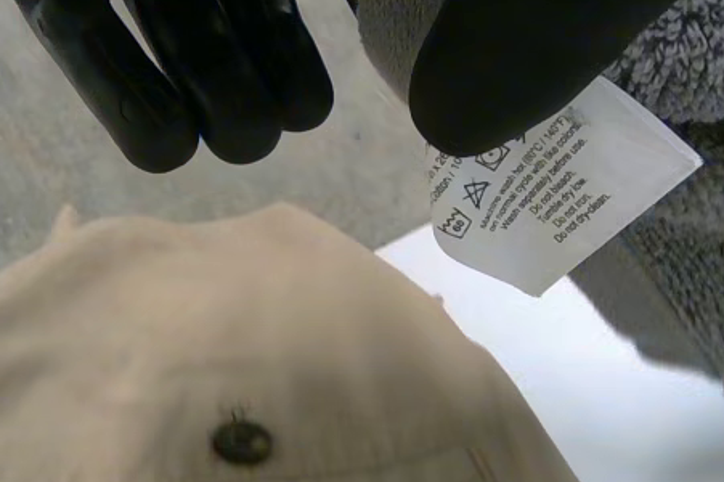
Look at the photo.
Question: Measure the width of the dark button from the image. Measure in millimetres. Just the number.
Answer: 15

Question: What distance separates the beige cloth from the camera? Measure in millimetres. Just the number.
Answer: 179

